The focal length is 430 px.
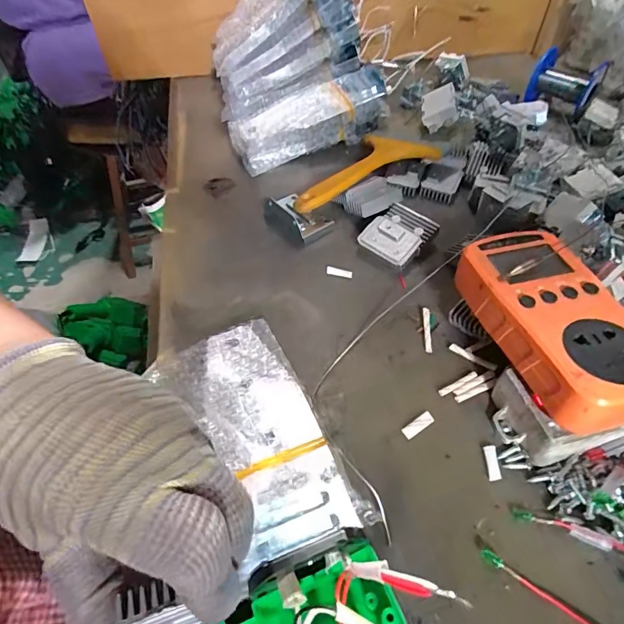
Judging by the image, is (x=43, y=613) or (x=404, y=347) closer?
(x=43, y=613)

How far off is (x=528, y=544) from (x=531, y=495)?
0.026 meters

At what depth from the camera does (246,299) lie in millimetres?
336

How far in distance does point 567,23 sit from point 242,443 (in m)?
0.712

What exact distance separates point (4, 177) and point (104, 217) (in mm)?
412

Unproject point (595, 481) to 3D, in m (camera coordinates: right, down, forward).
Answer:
(0.158, 0.095, 0.242)

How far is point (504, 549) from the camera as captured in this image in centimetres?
22.5

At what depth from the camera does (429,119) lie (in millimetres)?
410

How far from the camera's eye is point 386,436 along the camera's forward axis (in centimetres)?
26.3

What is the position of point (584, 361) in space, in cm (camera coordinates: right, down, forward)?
(13.8, 2.5, 21.9)

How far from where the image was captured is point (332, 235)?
379 mm

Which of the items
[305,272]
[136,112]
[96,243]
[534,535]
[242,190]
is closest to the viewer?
[534,535]

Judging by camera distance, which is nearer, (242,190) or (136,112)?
(242,190)

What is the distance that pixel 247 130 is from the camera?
1.480ft

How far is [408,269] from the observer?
35.6 cm

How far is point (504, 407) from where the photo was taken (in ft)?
0.874

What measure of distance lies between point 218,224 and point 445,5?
50.9 centimetres

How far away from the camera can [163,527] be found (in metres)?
0.131

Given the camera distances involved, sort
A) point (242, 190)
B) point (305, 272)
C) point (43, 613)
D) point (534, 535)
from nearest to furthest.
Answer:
point (43, 613)
point (534, 535)
point (305, 272)
point (242, 190)

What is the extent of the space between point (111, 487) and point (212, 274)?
9.48 inches

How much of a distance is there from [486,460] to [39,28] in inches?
46.40

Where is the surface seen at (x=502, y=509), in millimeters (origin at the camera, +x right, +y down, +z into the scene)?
(104, 108, 237)
